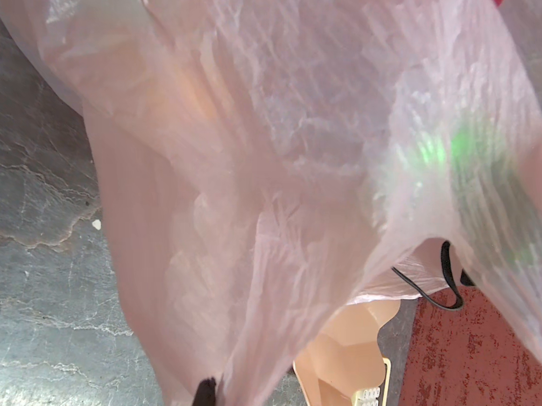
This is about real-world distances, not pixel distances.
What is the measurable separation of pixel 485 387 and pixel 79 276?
0.865 m

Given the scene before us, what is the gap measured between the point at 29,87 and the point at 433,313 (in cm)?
93.7

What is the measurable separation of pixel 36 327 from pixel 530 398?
0.894 meters

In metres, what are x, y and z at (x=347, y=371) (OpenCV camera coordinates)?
(0.092, 0.200, 0.413)

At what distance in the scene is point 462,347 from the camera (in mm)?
800

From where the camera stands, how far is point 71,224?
179 millimetres

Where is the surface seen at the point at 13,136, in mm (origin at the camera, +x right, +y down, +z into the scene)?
(-142, -35, 154)

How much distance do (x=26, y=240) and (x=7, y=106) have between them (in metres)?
0.070

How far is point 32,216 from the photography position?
16.2cm

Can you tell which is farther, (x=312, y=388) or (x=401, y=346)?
(x=401, y=346)

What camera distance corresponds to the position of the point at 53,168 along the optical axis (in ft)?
0.561

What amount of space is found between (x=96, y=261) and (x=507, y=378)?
34.12 inches

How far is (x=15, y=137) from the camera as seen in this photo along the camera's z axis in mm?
155

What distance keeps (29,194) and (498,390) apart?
91.1cm

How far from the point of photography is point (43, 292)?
6.55 inches

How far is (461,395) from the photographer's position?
2.482 feet

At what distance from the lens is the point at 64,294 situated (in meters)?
0.176

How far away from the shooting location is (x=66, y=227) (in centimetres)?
17.7

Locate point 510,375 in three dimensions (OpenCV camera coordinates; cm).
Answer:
(48.7, 33.8, 73.9)
